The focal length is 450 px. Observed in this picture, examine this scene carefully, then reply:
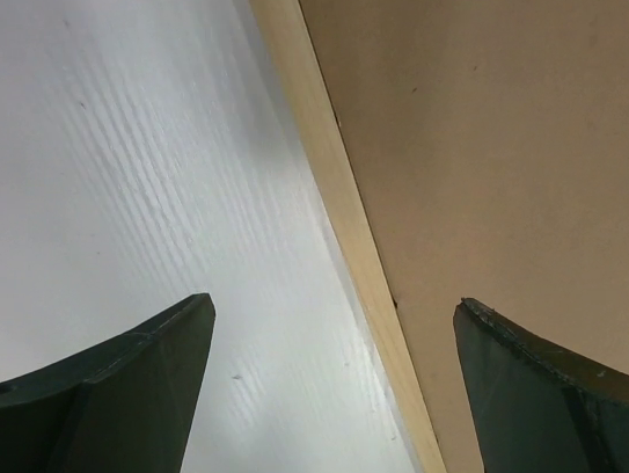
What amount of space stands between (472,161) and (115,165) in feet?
0.491

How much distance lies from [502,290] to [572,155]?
7.5 cm

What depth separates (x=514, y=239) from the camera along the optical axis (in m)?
0.219

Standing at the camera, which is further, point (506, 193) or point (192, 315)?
point (506, 193)

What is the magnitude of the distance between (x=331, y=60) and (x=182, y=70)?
0.181ft

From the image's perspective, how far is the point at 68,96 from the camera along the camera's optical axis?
170 mm

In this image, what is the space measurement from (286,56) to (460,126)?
7.7 centimetres

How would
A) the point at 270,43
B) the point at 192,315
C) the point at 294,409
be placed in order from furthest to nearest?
the point at 294,409, the point at 270,43, the point at 192,315

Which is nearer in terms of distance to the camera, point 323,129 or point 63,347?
point 323,129

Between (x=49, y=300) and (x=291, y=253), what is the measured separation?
116 mm

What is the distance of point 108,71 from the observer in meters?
0.167

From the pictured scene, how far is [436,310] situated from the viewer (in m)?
0.235

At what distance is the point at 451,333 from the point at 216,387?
135 mm

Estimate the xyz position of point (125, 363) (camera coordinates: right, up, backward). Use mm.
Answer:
(-38, -26, -91)

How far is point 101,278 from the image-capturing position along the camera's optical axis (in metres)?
0.211

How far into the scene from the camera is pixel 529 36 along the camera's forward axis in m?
0.173

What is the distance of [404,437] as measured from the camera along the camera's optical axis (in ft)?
0.956

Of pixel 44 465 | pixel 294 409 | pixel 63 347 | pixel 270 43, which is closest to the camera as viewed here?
pixel 44 465

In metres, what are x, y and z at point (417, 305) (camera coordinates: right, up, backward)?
(0.054, -0.036, -0.232)

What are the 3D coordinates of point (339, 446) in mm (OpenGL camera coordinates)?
(17, -138, -291)

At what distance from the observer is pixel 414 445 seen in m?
0.295

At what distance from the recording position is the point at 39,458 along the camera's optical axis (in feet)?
0.213

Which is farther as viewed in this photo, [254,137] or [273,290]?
[273,290]
